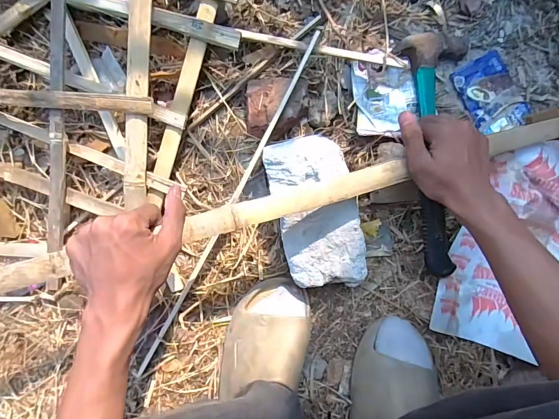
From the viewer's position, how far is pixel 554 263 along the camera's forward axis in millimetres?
335

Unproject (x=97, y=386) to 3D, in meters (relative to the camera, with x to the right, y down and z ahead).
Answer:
(-0.158, 0.154, 0.307)

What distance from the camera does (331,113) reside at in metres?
0.492

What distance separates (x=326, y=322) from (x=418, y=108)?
1.100 ft

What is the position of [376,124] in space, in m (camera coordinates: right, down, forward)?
(0.135, -0.118, 0.489)

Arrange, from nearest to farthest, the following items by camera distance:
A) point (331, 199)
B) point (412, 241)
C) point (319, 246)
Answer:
point (331, 199)
point (319, 246)
point (412, 241)

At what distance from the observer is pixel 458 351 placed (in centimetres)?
50.8

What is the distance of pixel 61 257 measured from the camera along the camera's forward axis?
35.6 cm

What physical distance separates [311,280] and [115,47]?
0.429 metres

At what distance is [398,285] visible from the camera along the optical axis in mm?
507

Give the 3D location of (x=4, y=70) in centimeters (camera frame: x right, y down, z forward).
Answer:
(-40.4, -20.4, 51.7)

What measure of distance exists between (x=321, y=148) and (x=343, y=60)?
5.63 inches

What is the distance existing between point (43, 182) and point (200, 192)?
212mm

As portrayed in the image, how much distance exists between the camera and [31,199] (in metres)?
0.512

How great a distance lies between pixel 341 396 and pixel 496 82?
500 mm

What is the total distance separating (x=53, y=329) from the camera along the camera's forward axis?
1.648 ft

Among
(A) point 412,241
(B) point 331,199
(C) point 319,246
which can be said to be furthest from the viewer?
(A) point 412,241

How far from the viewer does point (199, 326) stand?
1.646ft

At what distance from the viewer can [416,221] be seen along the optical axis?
0.510 meters

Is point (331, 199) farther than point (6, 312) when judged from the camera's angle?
No

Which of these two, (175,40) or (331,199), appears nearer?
(331,199)

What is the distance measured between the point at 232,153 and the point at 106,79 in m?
0.208

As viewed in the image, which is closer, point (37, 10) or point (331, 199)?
point (331, 199)
